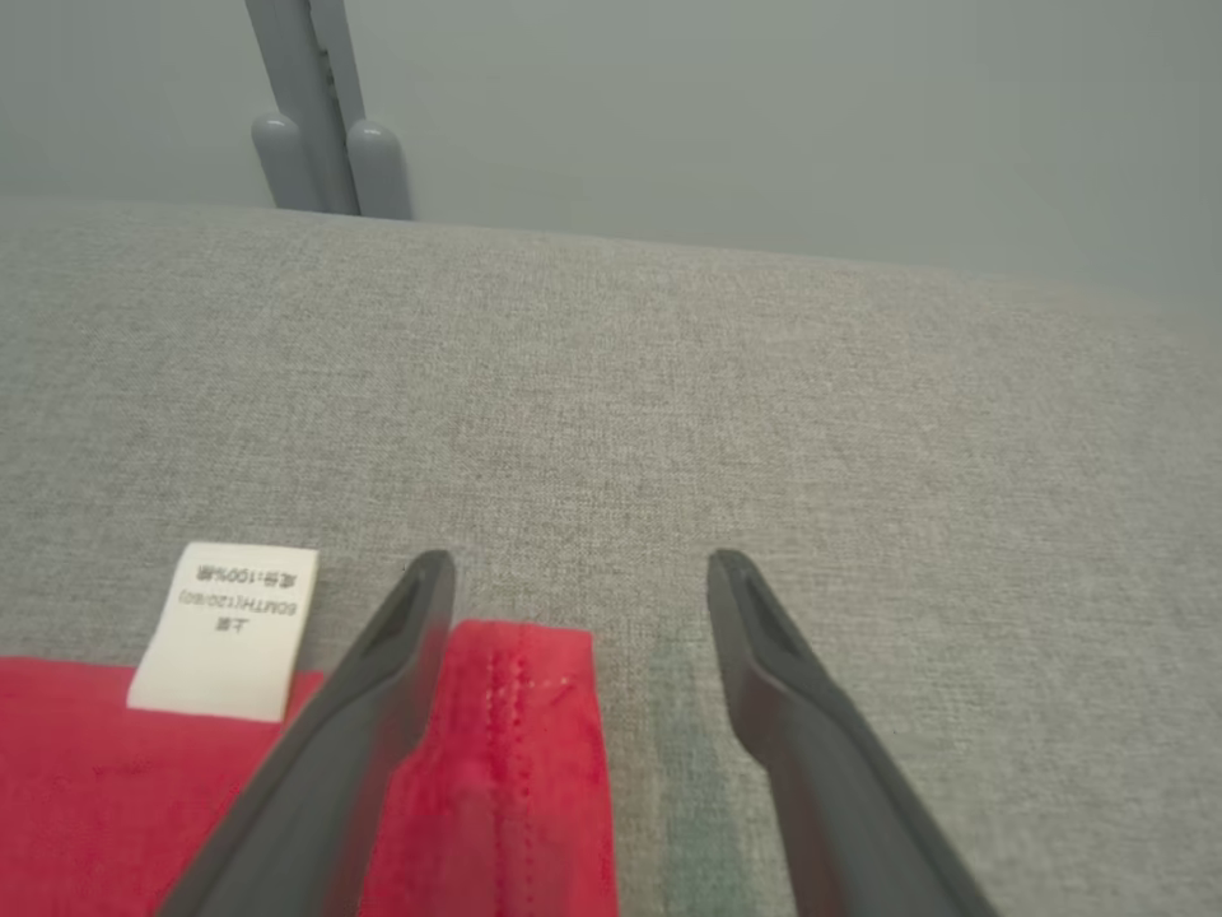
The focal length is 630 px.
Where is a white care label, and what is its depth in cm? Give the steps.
Position in the image: (219, 657)
Edges: (162, 616), (298, 645)
Size in the image = √((298 − 162)² + (645 − 616)²) = 139 px
Real size ≈ 2.5 cm
Distance = focal length × real size / size in the image = 630 × 2.5 / 139 = 11.3 cm
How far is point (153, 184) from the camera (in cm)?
51.3
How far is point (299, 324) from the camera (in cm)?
17.4
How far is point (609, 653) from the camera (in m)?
0.124
